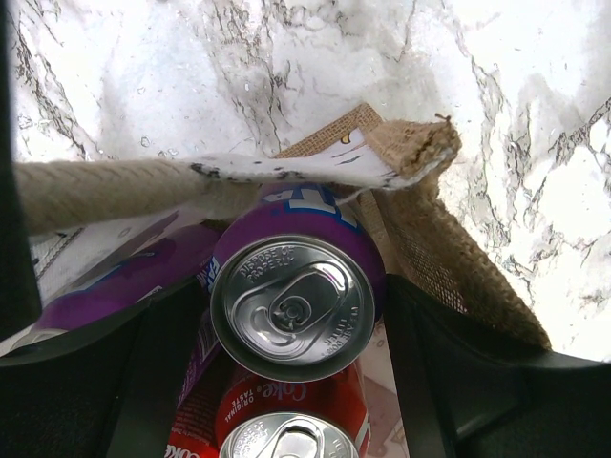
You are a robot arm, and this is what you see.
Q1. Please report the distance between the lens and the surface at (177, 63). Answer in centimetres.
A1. Around 20.7 centimetres

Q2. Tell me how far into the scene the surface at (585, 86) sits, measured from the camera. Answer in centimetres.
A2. Around 20.4 centimetres

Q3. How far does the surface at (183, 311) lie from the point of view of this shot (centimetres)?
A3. Around 12.8 centimetres

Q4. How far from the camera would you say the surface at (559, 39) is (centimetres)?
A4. Around 19.7 centimetres

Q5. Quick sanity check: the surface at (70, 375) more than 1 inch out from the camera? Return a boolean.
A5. True

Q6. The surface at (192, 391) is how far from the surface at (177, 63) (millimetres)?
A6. Around 172 millimetres

